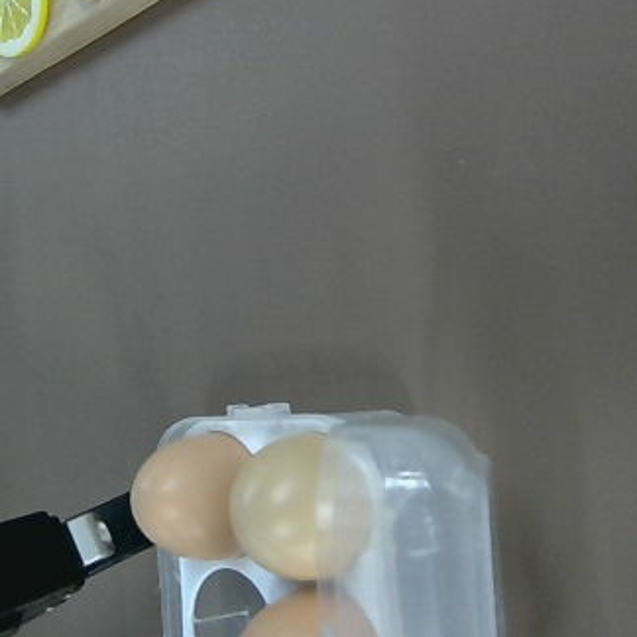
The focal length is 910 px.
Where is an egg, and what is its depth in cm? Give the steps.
Position in the image: (179, 496)
Endpoints: (182, 555), (192, 437)
Apparent span = √((192 - 182)² + (555 - 437)²) = 118 px
Physical span ≈ 3.6 cm
Distance = focal length × physical span / apparent span = 910 × 3.6 / 118 = 27.8 cm
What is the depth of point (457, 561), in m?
0.21
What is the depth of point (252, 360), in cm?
34.9
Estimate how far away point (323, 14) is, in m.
0.32
